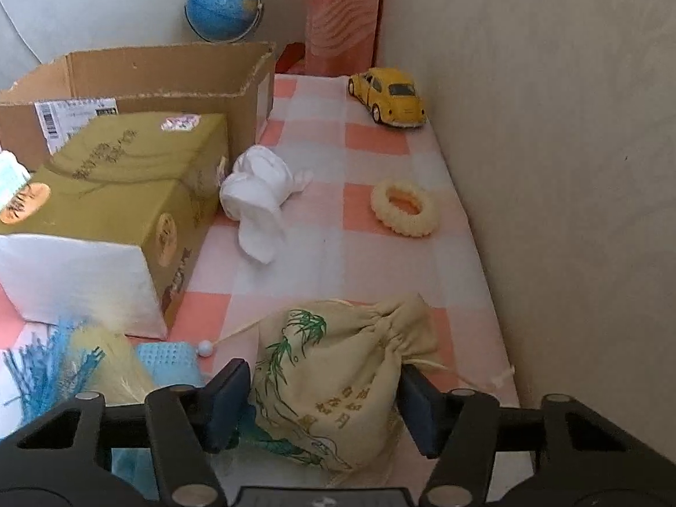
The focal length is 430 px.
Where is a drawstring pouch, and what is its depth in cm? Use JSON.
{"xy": [339, 383], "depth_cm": 12.3}
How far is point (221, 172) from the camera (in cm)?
26.0
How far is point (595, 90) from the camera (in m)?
0.14
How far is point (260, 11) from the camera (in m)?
0.99
